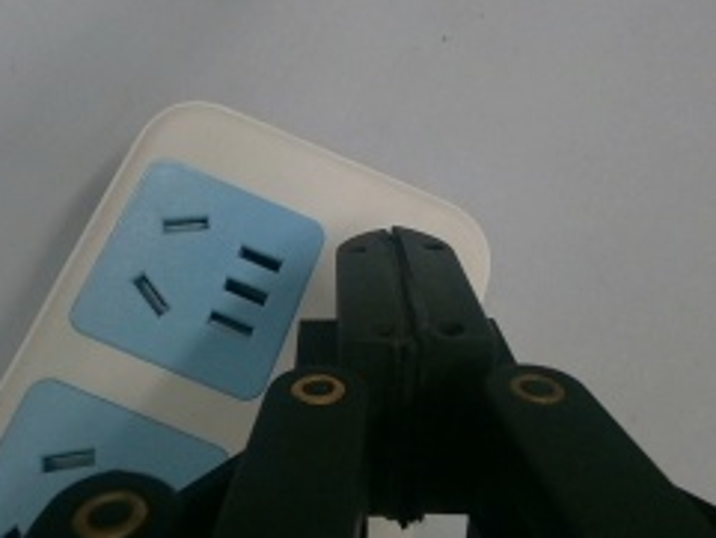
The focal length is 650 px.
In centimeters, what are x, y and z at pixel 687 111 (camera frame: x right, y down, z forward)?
(9.0, -4.3, 17.8)

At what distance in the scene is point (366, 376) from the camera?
3.06 inches

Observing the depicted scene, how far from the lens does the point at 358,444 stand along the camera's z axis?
6.1cm

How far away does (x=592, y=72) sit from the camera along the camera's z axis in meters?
0.17

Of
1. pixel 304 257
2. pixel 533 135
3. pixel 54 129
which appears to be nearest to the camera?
pixel 304 257

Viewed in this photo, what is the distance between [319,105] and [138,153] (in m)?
0.06

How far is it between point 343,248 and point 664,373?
8.8cm

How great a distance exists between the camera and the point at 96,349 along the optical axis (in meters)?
0.10

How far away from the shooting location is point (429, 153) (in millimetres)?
158

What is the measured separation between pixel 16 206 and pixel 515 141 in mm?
119

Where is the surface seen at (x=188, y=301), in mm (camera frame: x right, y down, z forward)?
(-29, 5, 108)

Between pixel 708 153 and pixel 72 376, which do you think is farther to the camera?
pixel 708 153

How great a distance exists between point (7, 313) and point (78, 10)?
0.07 m

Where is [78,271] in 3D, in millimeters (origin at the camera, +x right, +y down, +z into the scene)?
(-47, 0, 106)

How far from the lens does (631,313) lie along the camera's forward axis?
0.16 m

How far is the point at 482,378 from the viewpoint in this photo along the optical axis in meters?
0.07

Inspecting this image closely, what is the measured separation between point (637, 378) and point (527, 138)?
0.209ft

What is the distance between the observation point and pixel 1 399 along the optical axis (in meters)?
0.10

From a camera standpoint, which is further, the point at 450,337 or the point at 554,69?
the point at 554,69

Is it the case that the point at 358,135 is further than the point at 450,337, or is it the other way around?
the point at 358,135

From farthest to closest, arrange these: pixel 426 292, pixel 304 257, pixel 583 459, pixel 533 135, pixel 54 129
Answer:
1. pixel 533 135
2. pixel 54 129
3. pixel 304 257
4. pixel 426 292
5. pixel 583 459

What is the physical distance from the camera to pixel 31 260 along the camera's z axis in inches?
5.20
